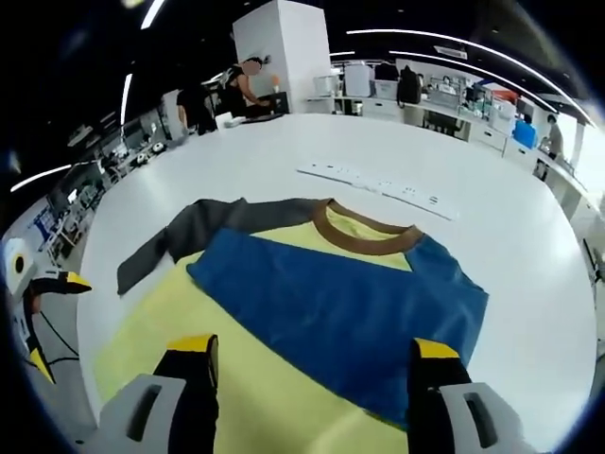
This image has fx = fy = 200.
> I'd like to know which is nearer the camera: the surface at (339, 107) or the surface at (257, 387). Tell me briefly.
The surface at (257, 387) is closer to the camera.
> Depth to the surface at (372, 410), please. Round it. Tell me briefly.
It's 4 inches away.
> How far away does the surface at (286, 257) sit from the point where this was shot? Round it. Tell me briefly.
Approximately 9 inches.
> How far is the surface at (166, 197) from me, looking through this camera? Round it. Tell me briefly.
That's 16 inches.
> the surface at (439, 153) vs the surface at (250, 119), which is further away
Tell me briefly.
The surface at (250, 119).
